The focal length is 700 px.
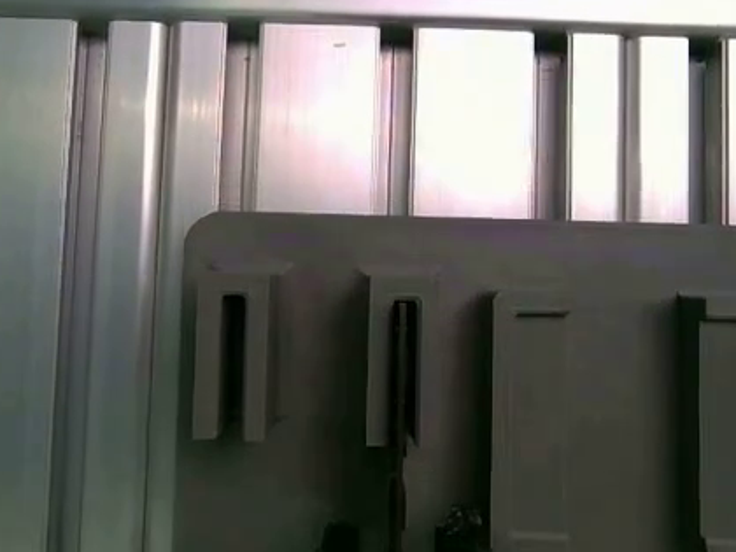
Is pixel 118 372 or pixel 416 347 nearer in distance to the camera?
pixel 416 347

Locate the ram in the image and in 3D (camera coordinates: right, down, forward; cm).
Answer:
(402,367), at (0.7, 1.9, 15.0)

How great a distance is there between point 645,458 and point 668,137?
0.080 m

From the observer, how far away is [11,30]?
16.9 cm

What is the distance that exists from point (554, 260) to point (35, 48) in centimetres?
14.1

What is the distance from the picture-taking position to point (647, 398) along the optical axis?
0.567ft

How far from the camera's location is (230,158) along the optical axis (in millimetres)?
175

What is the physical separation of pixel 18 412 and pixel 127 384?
2.8 cm

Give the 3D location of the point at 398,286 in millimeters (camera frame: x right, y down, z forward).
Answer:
(6, 2, 153)

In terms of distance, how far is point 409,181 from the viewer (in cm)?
17.6

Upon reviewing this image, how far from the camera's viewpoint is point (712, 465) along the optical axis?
16.4 cm

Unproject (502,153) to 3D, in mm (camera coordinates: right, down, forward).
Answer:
(34, -31, 176)

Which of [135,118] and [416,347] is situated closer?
[416,347]

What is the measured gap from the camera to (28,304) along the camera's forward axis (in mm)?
171

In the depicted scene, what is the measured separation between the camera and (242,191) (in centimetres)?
17.5

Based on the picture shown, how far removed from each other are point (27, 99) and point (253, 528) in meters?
0.122

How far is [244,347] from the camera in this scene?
0.487 feet
